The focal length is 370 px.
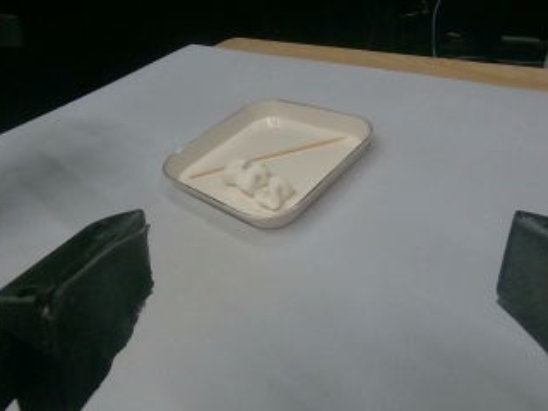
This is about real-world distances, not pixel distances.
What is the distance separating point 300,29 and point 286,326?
56.18 inches

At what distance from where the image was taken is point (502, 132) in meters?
0.307

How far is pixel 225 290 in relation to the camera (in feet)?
0.793

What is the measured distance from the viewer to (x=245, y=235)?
276mm

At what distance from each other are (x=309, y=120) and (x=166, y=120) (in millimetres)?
184

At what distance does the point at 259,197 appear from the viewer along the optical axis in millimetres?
292

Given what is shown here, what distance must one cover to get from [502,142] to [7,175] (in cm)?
50.4

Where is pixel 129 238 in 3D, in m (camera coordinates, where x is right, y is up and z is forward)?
(-0.030, -0.007, 0.077)

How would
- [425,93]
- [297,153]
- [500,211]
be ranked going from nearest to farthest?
[500,211] < [297,153] < [425,93]

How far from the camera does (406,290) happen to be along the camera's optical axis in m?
0.214

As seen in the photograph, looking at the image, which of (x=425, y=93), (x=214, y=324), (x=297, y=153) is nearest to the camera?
(x=214, y=324)

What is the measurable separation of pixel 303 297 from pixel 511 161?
19.4 centimetres

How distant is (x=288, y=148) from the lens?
352mm

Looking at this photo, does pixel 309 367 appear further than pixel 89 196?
No

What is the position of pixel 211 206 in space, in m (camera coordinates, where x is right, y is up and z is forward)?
(-0.051, -0.001, 0.310)

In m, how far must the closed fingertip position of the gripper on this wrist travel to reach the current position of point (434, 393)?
0.118

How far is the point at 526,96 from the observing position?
34.0 centimetres

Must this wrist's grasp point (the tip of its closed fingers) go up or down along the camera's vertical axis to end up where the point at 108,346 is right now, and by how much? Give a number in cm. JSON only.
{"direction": "down", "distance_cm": 2.0}

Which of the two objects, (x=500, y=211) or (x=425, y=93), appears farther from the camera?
(x=425, y=93)

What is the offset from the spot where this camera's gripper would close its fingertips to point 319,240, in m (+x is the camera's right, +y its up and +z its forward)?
(0.019, -0.018, 0.145)

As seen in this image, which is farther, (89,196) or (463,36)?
(463,36)

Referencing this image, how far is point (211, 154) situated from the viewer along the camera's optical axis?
0.370 metres

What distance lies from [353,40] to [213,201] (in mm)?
1445

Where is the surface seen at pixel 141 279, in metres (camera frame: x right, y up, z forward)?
(-0.029, -0.016, 0.082)

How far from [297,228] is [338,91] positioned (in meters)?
0.222

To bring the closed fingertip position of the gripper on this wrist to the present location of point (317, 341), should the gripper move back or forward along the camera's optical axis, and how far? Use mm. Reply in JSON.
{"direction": "forward", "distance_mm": 90}

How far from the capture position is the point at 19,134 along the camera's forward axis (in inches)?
20.27
